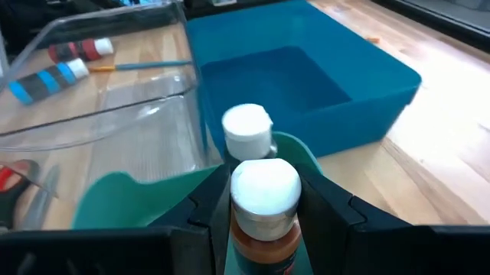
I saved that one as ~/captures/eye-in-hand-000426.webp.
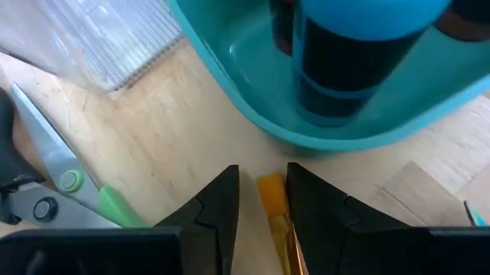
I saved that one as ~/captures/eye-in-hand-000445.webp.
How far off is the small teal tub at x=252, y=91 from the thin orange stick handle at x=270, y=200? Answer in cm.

4.6

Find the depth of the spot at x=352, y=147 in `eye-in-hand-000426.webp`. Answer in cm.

24.3

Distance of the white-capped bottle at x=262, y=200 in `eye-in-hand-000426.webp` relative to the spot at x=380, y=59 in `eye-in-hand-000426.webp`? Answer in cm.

22.6

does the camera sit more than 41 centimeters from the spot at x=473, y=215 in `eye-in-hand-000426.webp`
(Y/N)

N

